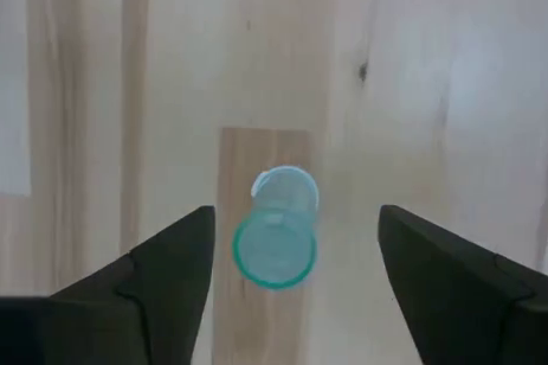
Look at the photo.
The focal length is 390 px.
Locate the teal-green cylinder with one point. Don't guess: give "NOT_FOUND" if it isn't shown.
Answer:
(278, 230)
